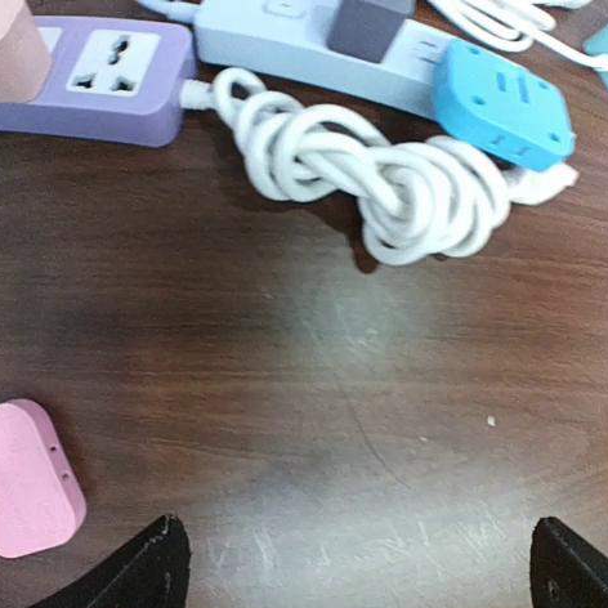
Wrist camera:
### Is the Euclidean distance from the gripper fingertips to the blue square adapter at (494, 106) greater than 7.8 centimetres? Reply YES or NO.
YES

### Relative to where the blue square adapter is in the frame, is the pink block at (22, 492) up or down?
down

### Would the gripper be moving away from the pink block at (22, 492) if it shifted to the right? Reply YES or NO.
YES

